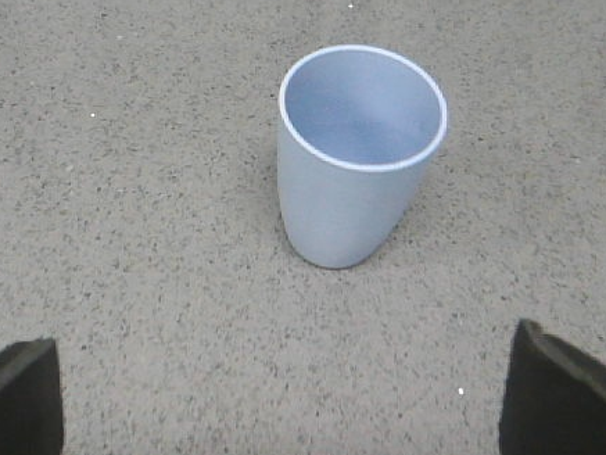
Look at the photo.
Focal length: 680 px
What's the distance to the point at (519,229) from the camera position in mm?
roughly 412 mm
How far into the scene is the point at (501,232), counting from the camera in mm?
roughly 410 mm
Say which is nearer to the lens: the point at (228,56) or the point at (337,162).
the point at (337,162)
